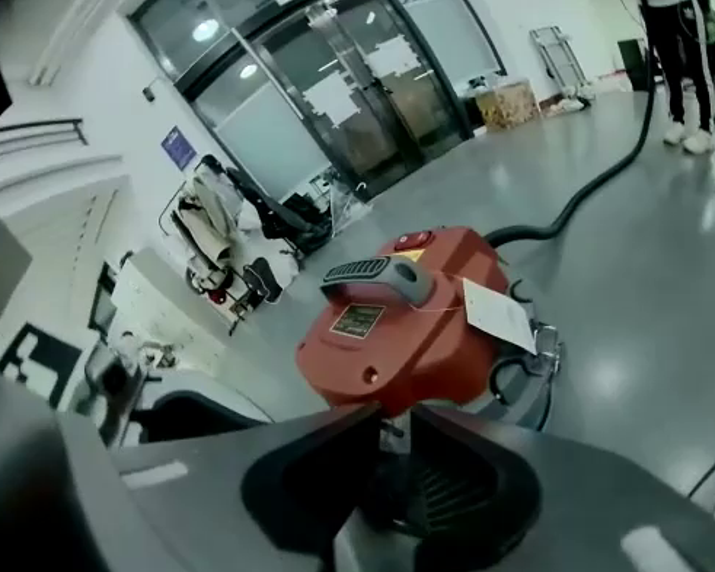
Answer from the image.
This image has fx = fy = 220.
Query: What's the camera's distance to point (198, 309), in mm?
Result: 2637 millimeters.
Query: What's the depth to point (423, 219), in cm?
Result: 127 centimeters.
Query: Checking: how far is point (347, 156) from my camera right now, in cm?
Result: 213 centimeters.
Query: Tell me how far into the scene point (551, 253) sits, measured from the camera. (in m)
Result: 0.52 meters.
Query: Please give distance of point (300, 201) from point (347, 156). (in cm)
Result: 70 centimeters.
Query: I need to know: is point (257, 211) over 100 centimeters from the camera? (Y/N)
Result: Y.
